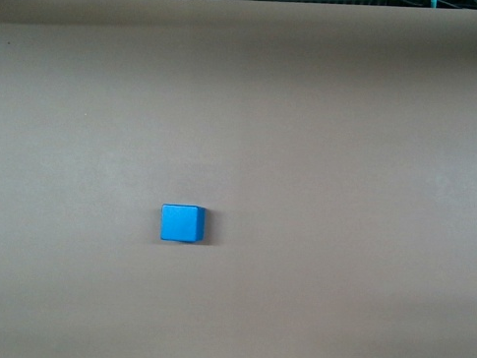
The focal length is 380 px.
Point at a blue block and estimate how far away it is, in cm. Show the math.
Location: (182, 220)
Edges: (182, 241), (183, 205)
Size in the image = √((183 - 182)² + (241 - 205)²) = 36 px
Physical size ≈ 4.9 cm
Distance from the camera = focal length × physical size / size in the image = 380 × 4.9 / 36 = 51.7 cm
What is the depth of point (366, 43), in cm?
55.1
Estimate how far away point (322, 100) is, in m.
0.556
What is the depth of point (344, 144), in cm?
55.7
